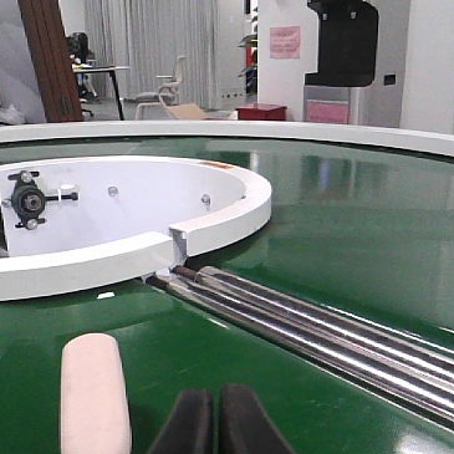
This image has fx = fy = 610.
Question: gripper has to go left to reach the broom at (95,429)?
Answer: Yes

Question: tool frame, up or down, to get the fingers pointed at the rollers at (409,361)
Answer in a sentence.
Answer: To aim directly at the rollers at (409,361), the end effector must shift, in its own frame, down.

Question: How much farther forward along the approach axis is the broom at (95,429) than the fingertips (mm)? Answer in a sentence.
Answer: For the fingertips to be even with the broom at (95,429), the arm must advance 172 mm.

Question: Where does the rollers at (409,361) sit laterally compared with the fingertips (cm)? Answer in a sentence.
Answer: I need to move sideways to line up with the rollers at (409,361), and the move is 16.4 cm right.

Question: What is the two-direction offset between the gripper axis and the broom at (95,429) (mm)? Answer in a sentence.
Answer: The in-plane displacement from the gripper axis to the broom at (95,429) amounts to 59 mm left and 120 mm down.

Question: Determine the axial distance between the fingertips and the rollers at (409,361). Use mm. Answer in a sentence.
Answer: Only counting the approach direction, the rollers at (409,361) is forward of the fingertip plane by 337 mm.

